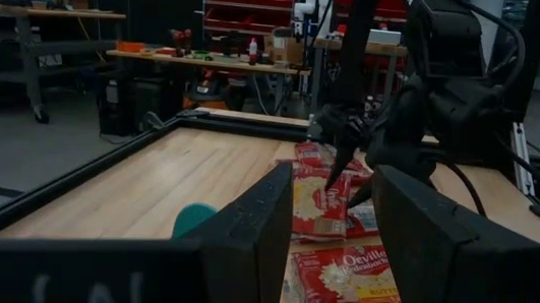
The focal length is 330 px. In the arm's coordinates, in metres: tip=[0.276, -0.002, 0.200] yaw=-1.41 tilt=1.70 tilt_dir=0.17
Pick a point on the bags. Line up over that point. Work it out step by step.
Bags: pixel (321, 205)
Where the gripper would land: below the picture
Offset right in the picture ≈ 0.027 m
Offset up in the picture ≈ 0.291 m
Picture right, in the arm's axes = (cos(yaw), sin(yaw)) = (cos(-1.41), sin(-1.41)) = (0.160, -0.987)
Picture up, in the arm's axes = (-sin(yaw), cos(yaw)) = (0.987, 0.160)
Move = offset right × picture right + offset up × picture up = 0.027 × (0.160, -0.987) + 0.291 × (0.987, 0.160) = (0.292, 0.020) m
New position = tip + move = (0.276, -0.002) + (0.292, 0.020) = (0.568, 0.018) m
Distance to move = √(0.292² + 0.020²) = 0.293 m
Lined up to begin with (within 0.02 m)? 0.293 ≥ 0.02, so no
